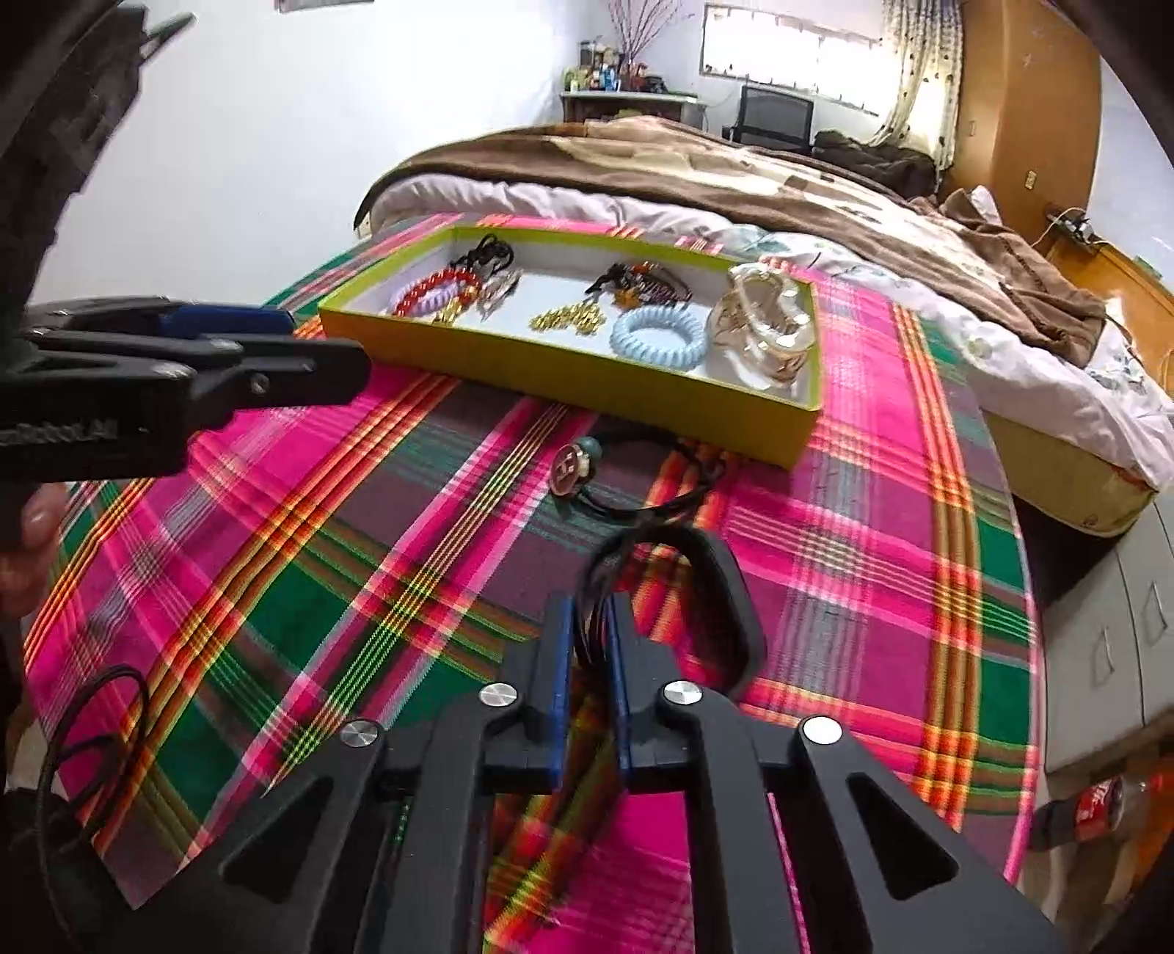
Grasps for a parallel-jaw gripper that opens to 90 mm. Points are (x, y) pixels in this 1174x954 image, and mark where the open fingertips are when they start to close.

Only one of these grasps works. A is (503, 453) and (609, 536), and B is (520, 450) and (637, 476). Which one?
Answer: B

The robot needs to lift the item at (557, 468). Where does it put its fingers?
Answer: [[510, 443], [648, 497]]

